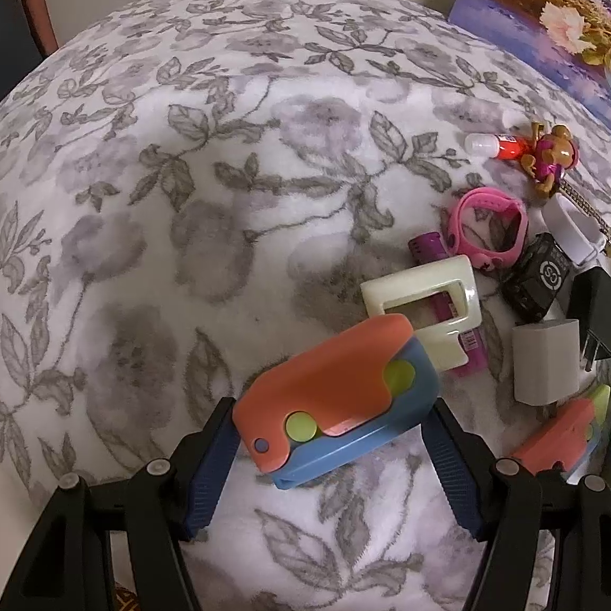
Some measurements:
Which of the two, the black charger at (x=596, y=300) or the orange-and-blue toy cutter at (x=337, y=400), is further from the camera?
The black charger, it's more distant.
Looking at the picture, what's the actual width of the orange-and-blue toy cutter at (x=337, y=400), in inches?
My estimate is 1.5 in.
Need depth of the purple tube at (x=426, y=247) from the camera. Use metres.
I'd estimate 0.169 m.
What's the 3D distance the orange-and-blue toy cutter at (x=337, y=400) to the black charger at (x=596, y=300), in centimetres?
They're about 18.2 cm apart.
